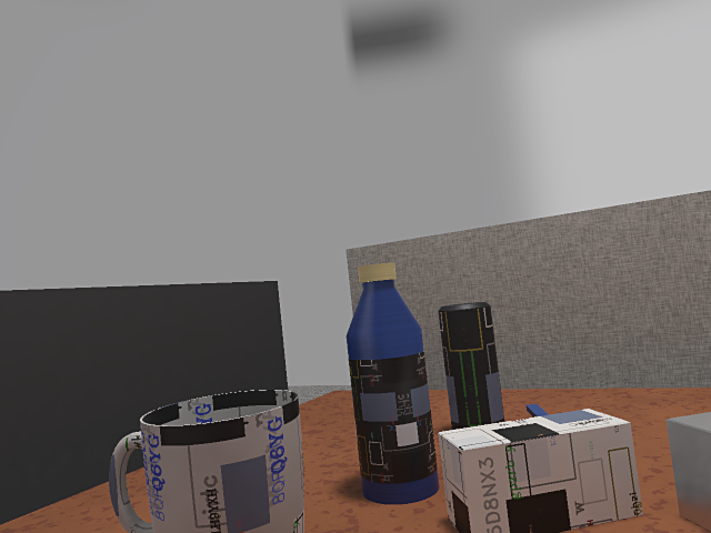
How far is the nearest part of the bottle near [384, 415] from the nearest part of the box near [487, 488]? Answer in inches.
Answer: approx. 1.5 inches
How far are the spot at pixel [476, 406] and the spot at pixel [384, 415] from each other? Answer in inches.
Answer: approx. 6.1 inches
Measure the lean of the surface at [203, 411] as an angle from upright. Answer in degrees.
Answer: approx. 0 deg
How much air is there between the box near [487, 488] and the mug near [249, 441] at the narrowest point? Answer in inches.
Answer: approx. 3.6 inches
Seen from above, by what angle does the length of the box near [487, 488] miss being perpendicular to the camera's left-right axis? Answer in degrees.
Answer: approx. 80 deg
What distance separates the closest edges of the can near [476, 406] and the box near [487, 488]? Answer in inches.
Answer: approx. 5.5 inches
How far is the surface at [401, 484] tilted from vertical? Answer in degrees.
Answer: approx. 1 deg
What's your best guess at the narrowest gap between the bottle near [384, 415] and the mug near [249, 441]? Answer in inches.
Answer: approx. 2.5 inches
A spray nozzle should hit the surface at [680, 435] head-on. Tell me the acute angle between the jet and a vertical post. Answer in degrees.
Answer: approx. 90 deg
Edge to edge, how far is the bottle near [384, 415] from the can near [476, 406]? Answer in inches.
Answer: approx. 3.6 inches
